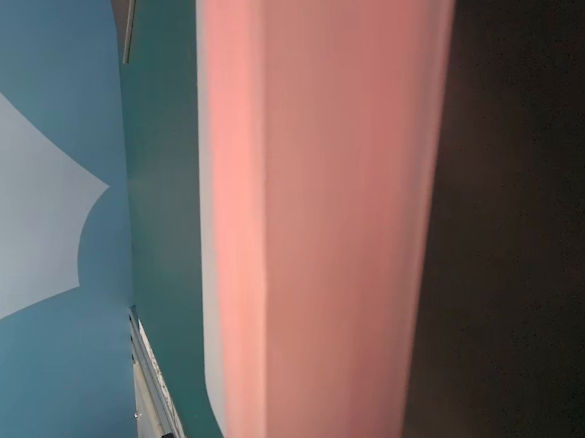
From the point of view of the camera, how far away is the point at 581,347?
0.233 ft

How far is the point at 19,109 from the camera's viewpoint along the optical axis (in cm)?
44.2

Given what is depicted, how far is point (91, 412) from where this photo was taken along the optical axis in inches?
22.91

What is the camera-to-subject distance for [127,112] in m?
0.435

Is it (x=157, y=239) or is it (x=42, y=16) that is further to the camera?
(x=42, y=16)

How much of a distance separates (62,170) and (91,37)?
5.59 inches

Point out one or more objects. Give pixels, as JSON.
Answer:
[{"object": "pink case", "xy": [331, 194]}]

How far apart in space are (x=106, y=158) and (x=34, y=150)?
75 millimetres

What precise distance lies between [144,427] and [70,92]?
1.299 feet

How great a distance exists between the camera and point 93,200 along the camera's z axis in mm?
502

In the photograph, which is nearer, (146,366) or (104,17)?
(104,17)

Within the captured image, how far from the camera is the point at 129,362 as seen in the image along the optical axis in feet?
1.927

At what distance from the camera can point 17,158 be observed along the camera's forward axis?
0.454 metres

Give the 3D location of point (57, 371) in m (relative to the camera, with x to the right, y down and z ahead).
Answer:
(-0.311, 0.188, 0.542)

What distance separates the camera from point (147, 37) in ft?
1.090

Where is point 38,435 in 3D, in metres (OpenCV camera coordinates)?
(-0.343, 0.272, 0.553)

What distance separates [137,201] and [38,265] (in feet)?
0.547
